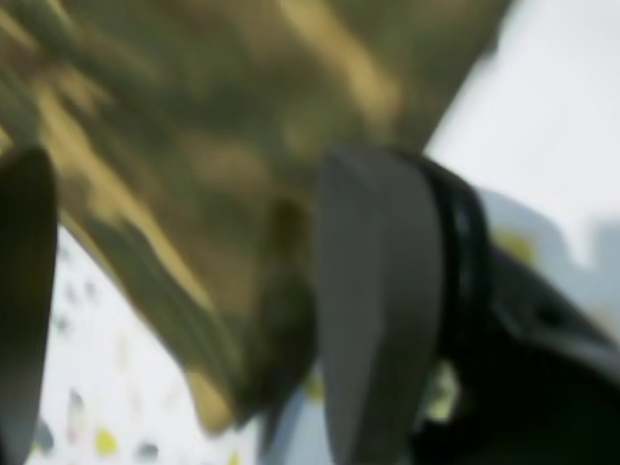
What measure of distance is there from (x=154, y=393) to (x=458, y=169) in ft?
0.372

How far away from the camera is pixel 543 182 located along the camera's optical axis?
149 millimetres

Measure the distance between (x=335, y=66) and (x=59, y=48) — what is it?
0.116 m

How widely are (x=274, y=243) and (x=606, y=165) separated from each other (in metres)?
0.077

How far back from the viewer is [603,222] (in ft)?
0.468

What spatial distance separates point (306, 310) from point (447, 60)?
0.064 meters

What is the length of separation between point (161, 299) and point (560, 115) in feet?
0.387

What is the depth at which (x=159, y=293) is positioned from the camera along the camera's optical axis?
0.214 m

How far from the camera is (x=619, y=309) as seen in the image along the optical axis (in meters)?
0.141

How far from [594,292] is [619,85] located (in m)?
0.036

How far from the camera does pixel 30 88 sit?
26.0 centimetres

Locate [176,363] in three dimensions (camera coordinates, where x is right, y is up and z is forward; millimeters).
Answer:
(-38, -37, 211)

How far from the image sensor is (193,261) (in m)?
0.205

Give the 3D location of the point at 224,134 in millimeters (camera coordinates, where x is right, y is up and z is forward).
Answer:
(-23, 26, 200)

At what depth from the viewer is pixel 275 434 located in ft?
0.620

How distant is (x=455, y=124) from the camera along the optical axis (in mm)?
160

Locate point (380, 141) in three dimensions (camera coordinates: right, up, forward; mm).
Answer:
(15, 20, 171)

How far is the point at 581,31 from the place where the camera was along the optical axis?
146 millimetres
